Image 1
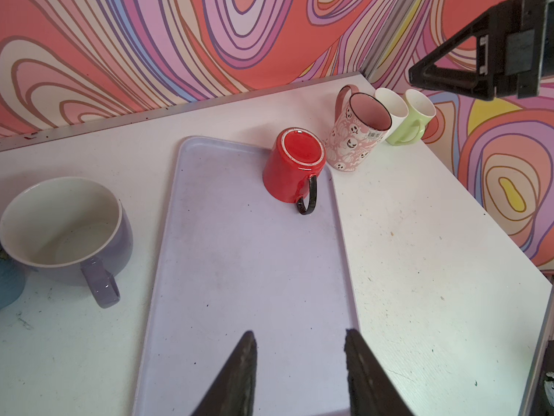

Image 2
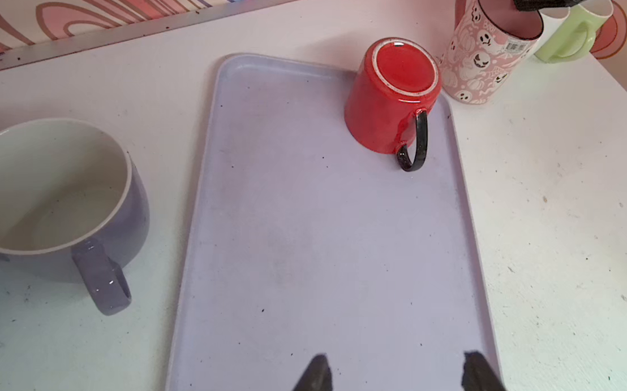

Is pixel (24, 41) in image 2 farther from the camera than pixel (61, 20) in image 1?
yes
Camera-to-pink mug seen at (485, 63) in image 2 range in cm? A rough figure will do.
40 cm
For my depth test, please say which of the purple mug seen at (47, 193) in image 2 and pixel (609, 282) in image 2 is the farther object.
pixel (609, 282) in image 2
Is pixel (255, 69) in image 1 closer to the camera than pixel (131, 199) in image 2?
no
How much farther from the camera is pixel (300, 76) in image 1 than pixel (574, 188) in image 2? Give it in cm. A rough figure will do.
18 cm
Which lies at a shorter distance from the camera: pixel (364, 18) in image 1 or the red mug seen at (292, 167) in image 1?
the red mug seen at (292, 167) in image 1
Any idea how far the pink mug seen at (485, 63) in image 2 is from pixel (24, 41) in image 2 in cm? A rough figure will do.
47 cm
